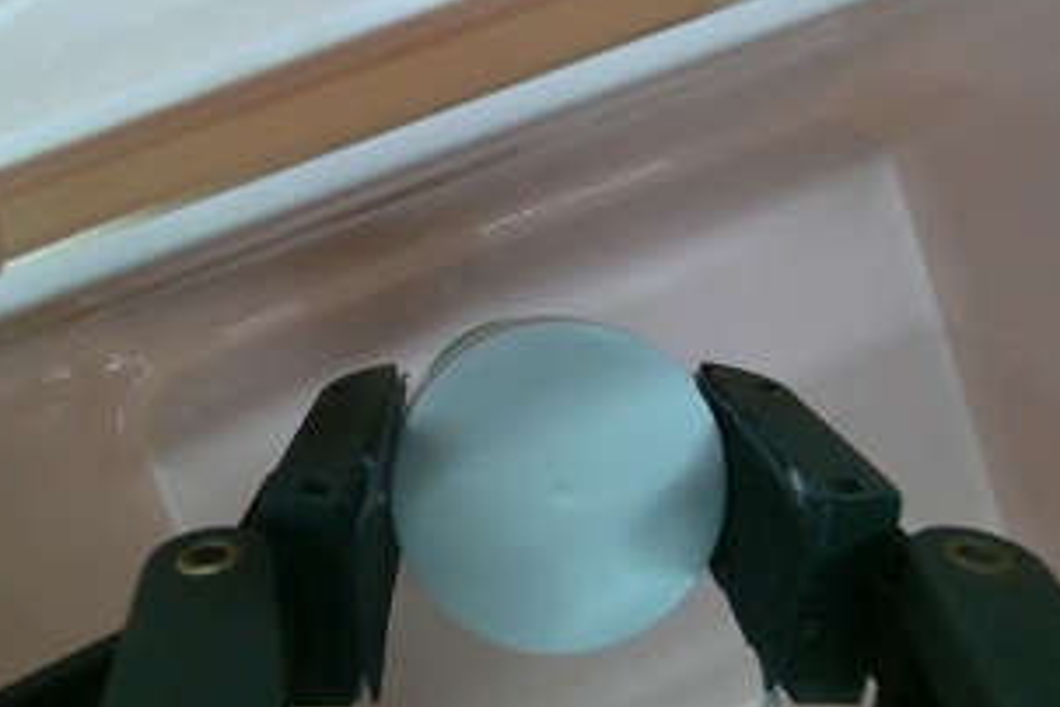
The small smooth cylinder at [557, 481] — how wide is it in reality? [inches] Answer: about 1.5 in
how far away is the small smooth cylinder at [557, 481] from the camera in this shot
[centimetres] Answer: about 8.2 cm
